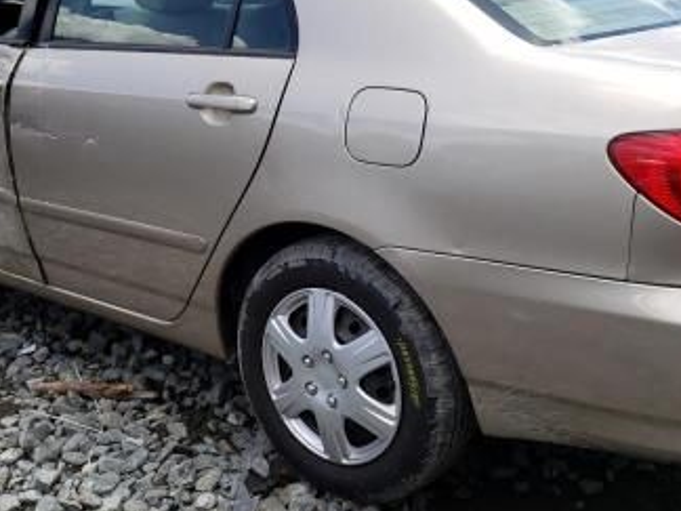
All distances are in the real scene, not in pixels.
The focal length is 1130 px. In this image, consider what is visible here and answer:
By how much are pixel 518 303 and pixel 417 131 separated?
454 mm

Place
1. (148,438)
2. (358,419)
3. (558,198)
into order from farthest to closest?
(148,438)
(358,419)
(558,198)

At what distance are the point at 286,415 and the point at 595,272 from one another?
103cm

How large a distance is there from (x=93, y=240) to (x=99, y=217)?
99 mm

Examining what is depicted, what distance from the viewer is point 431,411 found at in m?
2.69

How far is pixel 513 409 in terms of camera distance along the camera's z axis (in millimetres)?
2585

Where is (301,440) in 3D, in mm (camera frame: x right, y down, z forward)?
(-104, 492, 3010)

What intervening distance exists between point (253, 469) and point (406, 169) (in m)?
1.09

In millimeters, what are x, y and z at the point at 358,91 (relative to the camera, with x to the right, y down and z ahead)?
(43, -392, 2681)

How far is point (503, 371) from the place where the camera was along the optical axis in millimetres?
2536

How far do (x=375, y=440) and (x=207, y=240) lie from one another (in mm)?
700

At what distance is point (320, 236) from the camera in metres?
2.82

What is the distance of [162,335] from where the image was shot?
11.1 feet

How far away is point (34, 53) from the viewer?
3483 mm

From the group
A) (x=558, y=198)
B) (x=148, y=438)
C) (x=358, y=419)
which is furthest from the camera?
(x=148, y=438)

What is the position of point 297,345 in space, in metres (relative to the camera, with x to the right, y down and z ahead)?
(-0.11, 0.23, 2.92)

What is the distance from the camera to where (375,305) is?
2699mm

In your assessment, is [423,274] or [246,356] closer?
[423,274]

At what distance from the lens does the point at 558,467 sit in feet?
10.2

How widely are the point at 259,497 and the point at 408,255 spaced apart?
2.94ft

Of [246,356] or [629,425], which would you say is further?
[246,356]

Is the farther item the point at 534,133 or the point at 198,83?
the point at 198,83

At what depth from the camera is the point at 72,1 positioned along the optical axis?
3.47 metres
